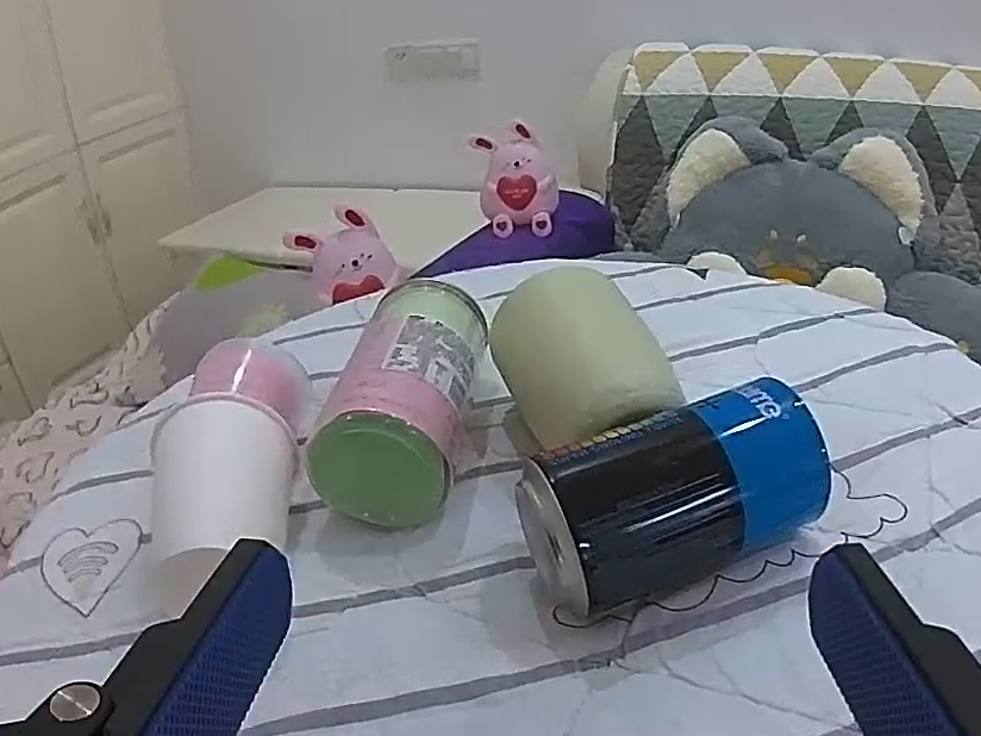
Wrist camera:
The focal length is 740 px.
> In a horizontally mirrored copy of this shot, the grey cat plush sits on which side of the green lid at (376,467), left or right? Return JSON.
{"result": "left"}
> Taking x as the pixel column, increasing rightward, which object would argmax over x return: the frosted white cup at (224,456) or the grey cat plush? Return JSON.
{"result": "the grey cat plush"}
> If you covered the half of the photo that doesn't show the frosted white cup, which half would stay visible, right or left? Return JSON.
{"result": "left"}
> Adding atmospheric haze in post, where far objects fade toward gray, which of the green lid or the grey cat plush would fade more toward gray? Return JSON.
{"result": "the grey cat plush"}
